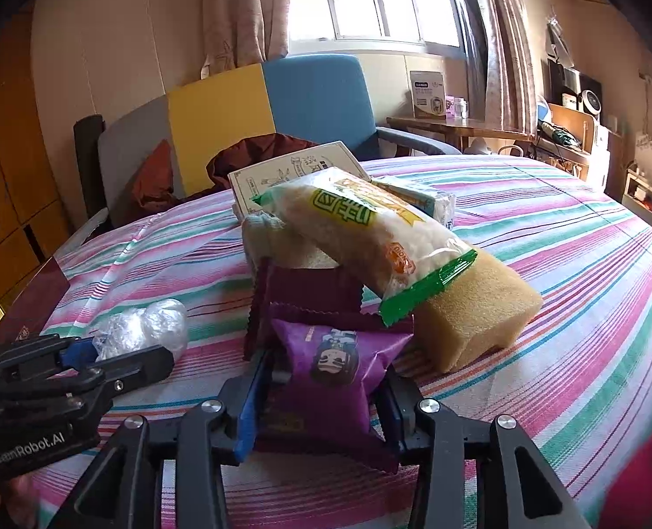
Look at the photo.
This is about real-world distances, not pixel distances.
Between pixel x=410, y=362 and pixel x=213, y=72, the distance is 50.6 inches.
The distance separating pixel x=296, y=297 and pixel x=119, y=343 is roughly 3.9 inches.
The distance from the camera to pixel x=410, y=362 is 4.7 inches.
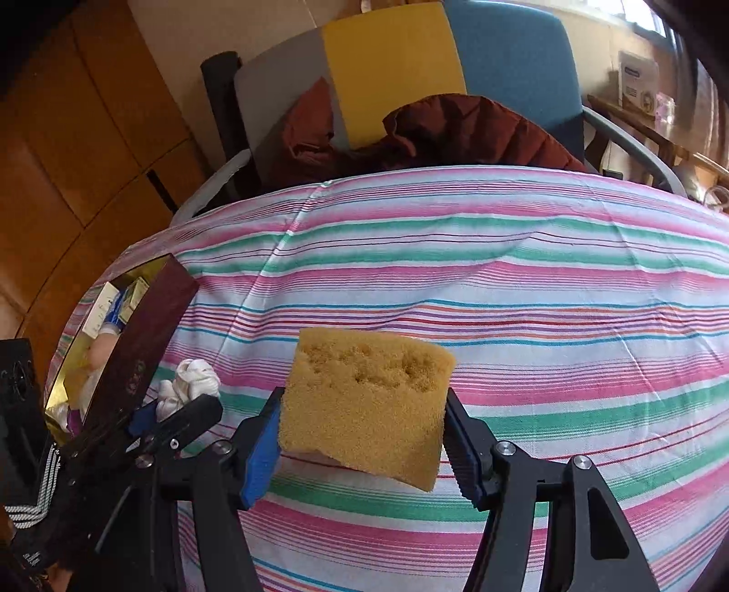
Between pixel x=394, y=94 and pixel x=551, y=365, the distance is 32.3 inches.
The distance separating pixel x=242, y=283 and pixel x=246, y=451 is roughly 8.6 inches.
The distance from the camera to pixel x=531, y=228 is 8.1 inches.
